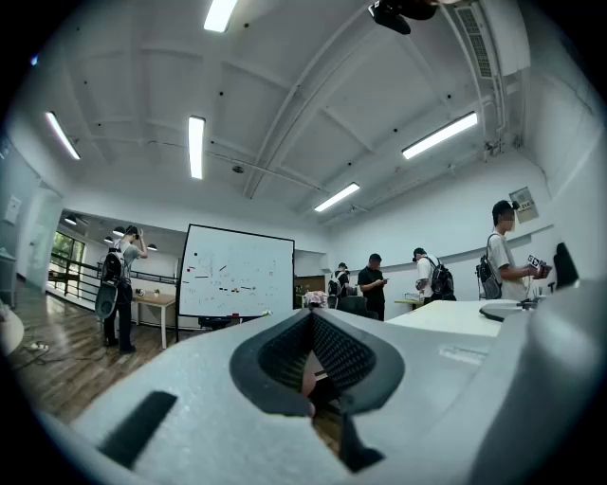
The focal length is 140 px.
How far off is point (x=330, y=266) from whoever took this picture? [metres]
Roughly 4.977 metres

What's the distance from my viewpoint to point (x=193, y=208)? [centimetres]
Roughly 296.1 centimetres

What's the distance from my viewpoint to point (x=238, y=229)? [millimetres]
Roughly 3533 millimetres

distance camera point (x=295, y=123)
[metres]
Roughly 1.851 metres

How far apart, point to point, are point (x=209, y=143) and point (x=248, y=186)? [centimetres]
Roughly 139.1 centimetres

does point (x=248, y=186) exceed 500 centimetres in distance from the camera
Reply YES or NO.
NO

